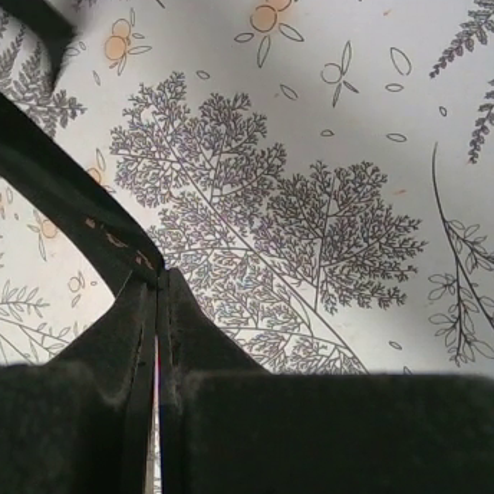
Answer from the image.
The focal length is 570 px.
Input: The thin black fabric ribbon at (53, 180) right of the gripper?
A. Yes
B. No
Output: B
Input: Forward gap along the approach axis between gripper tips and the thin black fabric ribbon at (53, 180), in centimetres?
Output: 1.7 cm
